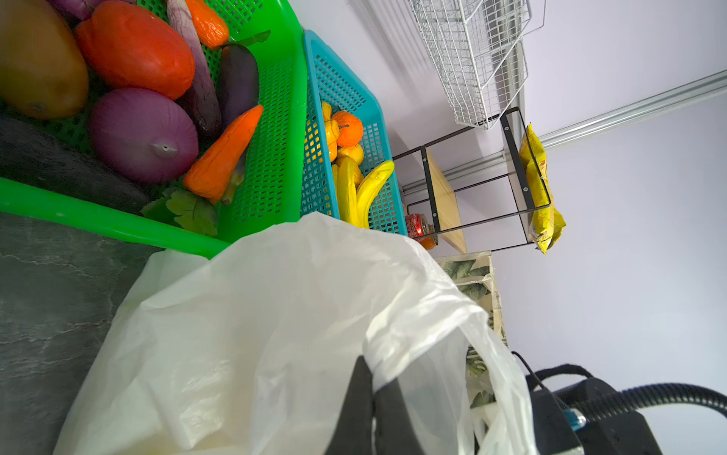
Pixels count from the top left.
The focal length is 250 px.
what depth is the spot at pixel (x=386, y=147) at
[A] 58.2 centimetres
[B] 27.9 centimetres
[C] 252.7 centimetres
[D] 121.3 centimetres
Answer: [A] 58.2 centimetres
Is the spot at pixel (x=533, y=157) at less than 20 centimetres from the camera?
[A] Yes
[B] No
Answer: [B] No
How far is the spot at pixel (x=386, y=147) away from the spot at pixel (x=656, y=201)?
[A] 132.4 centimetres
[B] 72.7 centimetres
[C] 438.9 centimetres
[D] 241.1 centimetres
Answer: [B] 72.7 centimetres
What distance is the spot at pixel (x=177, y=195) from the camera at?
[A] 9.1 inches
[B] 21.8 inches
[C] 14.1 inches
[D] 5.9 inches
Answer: [A] 9.1 inches
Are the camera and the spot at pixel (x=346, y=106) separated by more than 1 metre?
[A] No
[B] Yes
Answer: [A] No
